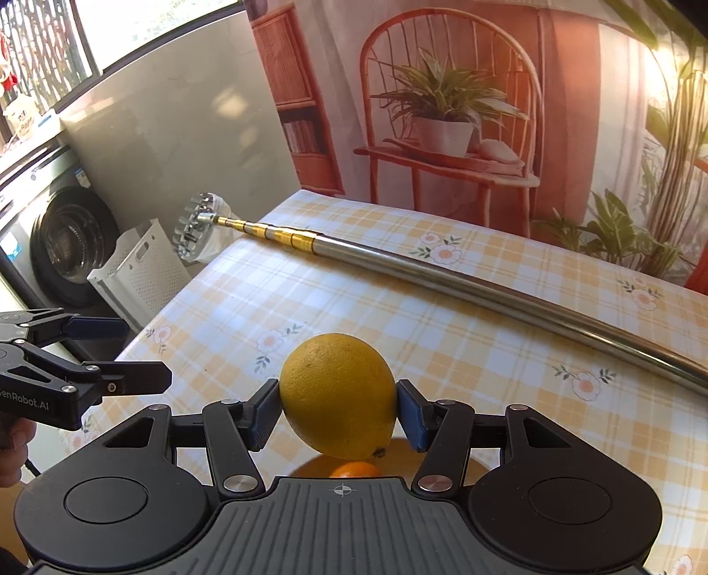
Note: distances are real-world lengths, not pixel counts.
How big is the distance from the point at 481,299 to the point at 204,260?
0.574 m

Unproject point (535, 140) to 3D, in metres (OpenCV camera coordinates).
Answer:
(0.379, -0.326, 0.496)

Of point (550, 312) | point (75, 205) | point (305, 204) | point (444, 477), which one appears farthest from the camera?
point (75, 205)

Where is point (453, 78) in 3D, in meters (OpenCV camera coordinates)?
(0.226, -0.454, 0.506)

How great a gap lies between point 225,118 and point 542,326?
4.030 ft

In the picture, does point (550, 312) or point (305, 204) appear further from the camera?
point (305, 204)

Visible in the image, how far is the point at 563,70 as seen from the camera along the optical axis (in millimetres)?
355

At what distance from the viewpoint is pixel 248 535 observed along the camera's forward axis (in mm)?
41

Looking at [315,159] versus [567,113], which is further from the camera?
[315,159]

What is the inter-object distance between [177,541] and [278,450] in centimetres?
24.6

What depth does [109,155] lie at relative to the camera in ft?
3.447

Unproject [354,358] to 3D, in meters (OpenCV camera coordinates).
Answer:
(0.006, 0.018, 0.123)

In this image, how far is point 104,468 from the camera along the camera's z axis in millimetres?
50

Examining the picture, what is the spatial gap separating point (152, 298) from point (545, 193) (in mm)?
1253

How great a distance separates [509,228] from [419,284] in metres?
0.466

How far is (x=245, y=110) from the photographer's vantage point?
1033 mm

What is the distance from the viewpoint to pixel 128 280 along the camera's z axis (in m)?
0.968

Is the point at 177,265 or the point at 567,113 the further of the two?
the point at 177,265

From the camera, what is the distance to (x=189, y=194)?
1.246 m

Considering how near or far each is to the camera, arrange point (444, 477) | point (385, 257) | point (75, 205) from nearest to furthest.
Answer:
point (444, 477), point (385, 257), point (75, 205)

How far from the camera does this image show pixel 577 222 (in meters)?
0.544

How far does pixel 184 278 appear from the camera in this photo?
128.2cm

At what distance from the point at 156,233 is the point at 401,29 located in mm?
1062
